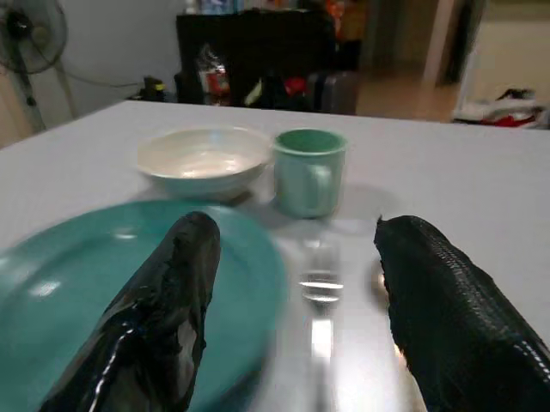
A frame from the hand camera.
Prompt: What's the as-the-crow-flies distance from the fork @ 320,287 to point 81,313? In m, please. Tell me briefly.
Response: Around 0.172m, point to point.

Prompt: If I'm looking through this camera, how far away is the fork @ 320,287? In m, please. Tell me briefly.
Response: 0.267m.

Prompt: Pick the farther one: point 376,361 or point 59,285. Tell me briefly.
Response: Looks like point 59,285.

